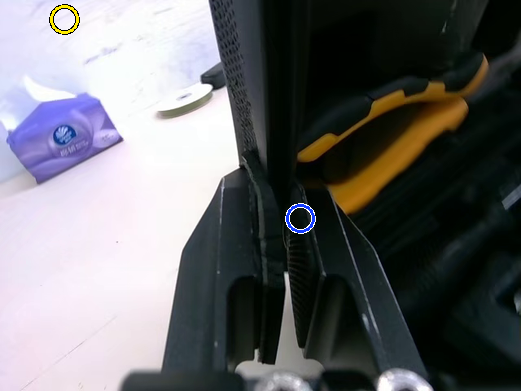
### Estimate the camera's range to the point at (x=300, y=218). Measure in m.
It's roughly 0.067 m from the lens.

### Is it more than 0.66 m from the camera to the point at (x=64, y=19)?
No.

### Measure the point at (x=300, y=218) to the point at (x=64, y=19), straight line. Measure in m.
Estimated: 0.547 m.

